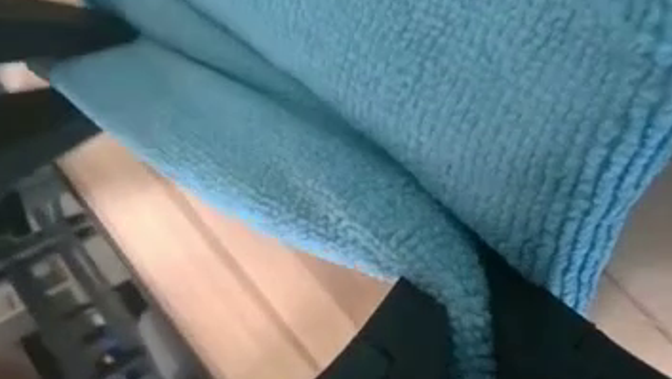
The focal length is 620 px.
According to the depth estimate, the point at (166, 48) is 15.0 centimeters from the camera.
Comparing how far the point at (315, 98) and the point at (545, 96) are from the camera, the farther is the point at (315, 98).
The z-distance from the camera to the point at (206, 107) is 13.2 centimeters.
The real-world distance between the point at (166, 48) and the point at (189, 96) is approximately 2.1 centimeters.
